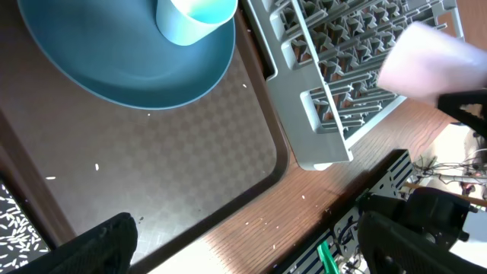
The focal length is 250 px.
Which way should a virtual pan shift the view, right or left, so that the large blue round plate at pixel (x=99, y=37) drifts toward the edge?
right

Moving the large blue round plate at pixel (x=99, y=37) away from the photo's centre by pulling: which side is the puller on, left or right?
left

